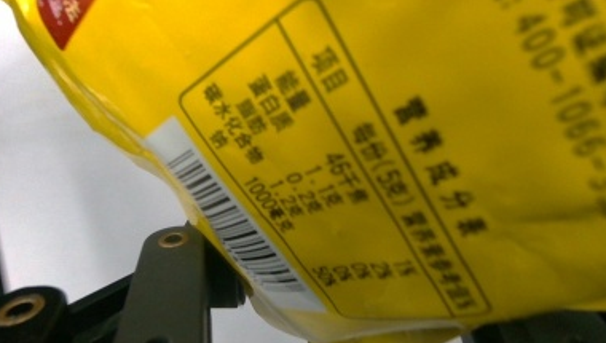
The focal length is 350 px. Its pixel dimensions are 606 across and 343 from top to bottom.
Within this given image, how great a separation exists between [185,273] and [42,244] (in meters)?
0.143

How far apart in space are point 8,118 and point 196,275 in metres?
0.226

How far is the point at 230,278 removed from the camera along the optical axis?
81mm

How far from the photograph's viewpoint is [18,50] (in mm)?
248

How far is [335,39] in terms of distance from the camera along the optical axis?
1.63 inches

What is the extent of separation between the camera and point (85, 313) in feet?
0.219

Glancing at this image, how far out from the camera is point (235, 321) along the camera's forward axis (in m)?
0.144

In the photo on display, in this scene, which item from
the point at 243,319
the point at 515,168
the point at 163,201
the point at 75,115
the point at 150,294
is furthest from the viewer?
the point at 75,115

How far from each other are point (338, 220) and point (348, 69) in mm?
22

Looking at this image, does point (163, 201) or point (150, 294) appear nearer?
point (150, 294)

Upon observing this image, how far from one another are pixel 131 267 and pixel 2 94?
0.555ft

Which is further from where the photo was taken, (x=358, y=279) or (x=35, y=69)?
(x=35, y=69)

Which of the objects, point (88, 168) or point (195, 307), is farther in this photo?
point (88, 168)

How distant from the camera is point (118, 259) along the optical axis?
160 mm

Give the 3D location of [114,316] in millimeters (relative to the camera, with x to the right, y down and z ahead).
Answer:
(-39, 30, 70)

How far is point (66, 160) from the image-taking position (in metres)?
0.192

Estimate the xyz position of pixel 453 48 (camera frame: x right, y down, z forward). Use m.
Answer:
(0.017, -0.014, 0.039)

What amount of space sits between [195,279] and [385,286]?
3.6 cm

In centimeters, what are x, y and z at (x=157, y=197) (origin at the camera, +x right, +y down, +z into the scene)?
(-7.6, 1.3, 17.7)

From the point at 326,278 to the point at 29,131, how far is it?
0.750 ft

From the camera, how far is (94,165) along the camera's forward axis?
0.190 metres

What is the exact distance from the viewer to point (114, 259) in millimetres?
160

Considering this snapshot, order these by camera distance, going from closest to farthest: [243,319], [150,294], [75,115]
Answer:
[150,294], [243,319], [75,115]
